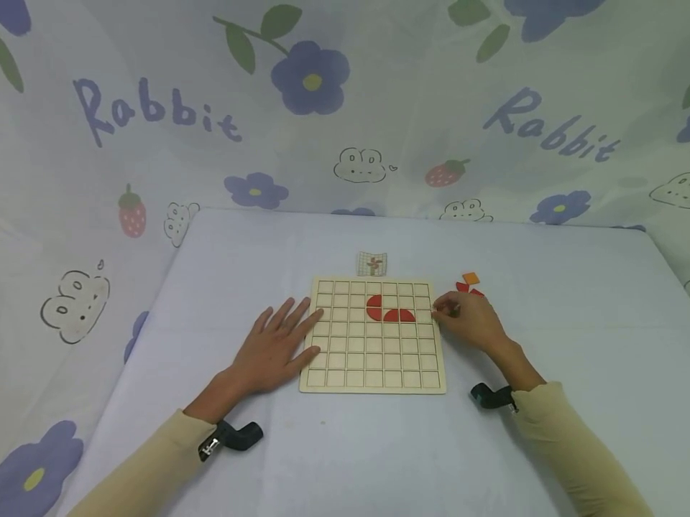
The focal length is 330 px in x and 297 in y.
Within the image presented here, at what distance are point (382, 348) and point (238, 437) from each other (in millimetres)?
236

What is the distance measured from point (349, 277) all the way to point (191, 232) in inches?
13.17

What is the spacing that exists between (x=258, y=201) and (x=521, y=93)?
503 mm

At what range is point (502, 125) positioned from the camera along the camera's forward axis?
49.6 cm

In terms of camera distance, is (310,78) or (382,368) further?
(382,368)

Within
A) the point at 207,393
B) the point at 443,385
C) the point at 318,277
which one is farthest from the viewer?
the point at 318,277

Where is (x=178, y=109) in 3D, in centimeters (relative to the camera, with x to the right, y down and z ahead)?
(-24.8, -25.0, 52.4)

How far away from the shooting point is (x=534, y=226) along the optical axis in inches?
27.98

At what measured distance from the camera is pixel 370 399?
0.491m

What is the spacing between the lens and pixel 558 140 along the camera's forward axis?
0.507 meters

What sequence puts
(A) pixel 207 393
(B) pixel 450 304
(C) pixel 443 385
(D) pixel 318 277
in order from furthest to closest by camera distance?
(D) pixel 318 277 → (B) pixel 450 304 → (C) pixel 443 385 → (A) pixel 207 393

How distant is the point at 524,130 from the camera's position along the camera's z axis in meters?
0.501

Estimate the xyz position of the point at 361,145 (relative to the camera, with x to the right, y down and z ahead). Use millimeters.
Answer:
(28, -209, 552)

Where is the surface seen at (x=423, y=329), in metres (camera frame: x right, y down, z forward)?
(0.134, 0.133, 0.553)

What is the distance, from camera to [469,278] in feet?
2.034

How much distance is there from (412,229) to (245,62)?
0.434 m

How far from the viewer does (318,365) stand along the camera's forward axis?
51.6cm

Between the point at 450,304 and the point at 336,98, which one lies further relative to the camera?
the point at 450,304

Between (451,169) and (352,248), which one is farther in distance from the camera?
(352,248)

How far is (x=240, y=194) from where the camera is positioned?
671 millimetres

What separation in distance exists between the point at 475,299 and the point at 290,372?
30.7cm

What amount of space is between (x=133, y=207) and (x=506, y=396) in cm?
61.3

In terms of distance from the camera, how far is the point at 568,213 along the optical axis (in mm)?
679
